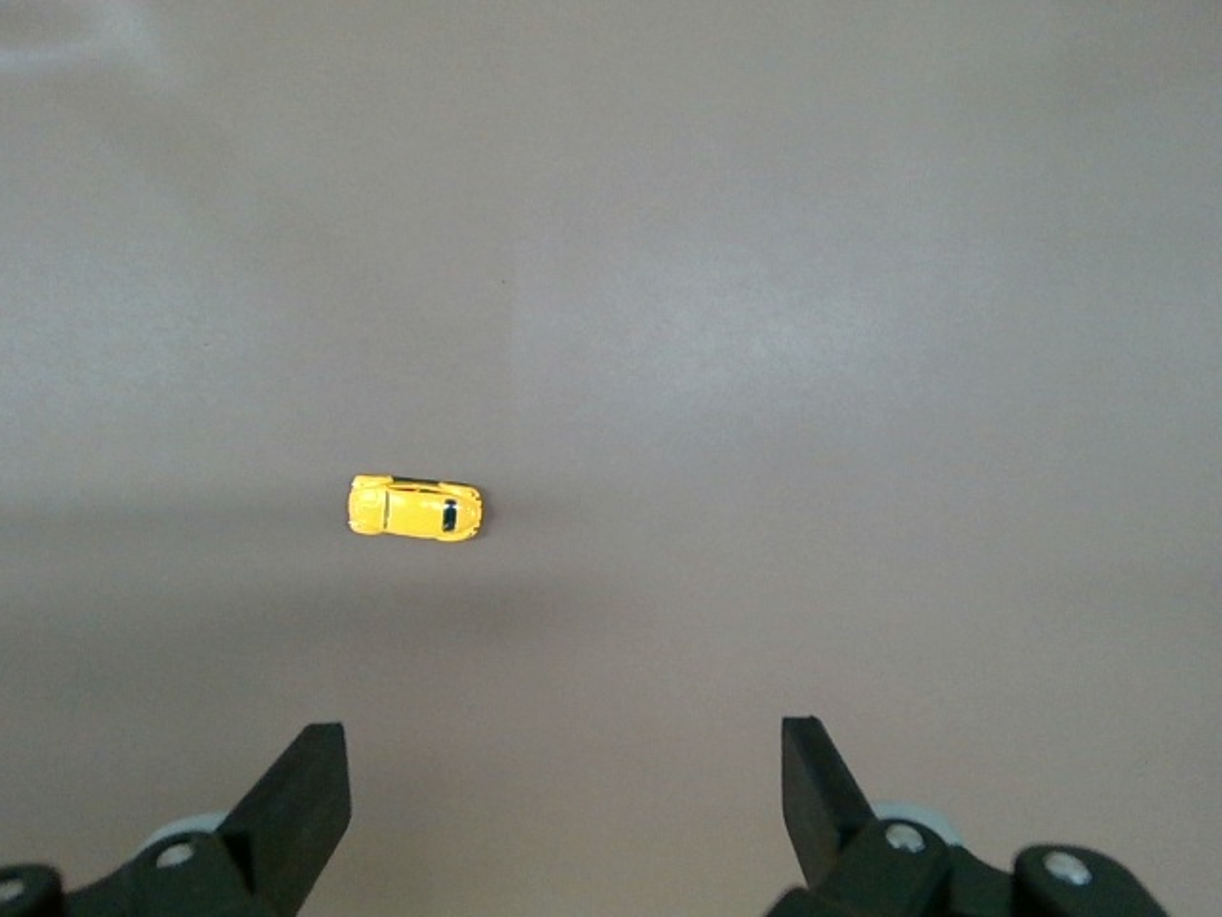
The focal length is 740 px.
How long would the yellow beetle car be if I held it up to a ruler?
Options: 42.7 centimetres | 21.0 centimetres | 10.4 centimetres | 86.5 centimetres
10.4 centimetres
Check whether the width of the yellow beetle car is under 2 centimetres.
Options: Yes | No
No
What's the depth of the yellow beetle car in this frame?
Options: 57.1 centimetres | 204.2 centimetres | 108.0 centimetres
57.1 centimetres
